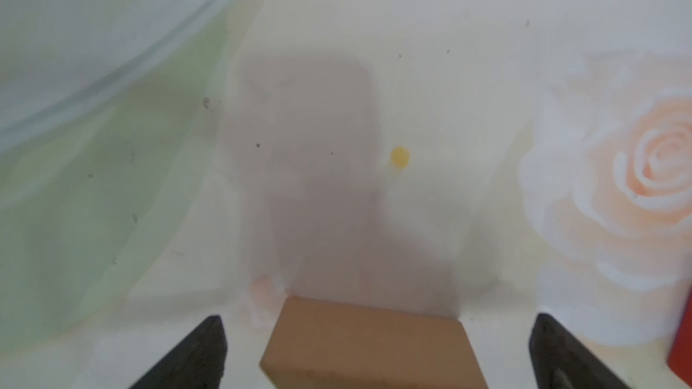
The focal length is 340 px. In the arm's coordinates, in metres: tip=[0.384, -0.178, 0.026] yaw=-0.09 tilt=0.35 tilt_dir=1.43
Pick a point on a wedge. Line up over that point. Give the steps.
Wedge: at (376, 369)
Spot straight below the gripper: (382, 336)
Error right in the image ≈ -0.002 m
Error up in the image ≈ -0.002 m
Image right, in the arm's axes = (cos(yaw), sin(yaw)) = (cos(-0.09), sin(-0.09)) = (0.996, -0.090)
Image up, in the arm's axes = (-sin(yaw), cos(yaw)) = (0.090, 0.996)
Move = error right · image right + error up · image up = -0.002 · (0.996, -0.090) + (-0.002) · (0.090, 0.996) = (-0.002, -0.002) m
Goal = tip + move = (0.384, -0.178) + (-0.002, -0.002) = (0.382, -0.180) m
Distance to move = √((-0.002)² + (-0.002)²) = 0.003 m
Lined up before moving (within 0.02 m)? 0.003 < 0.02, so yes
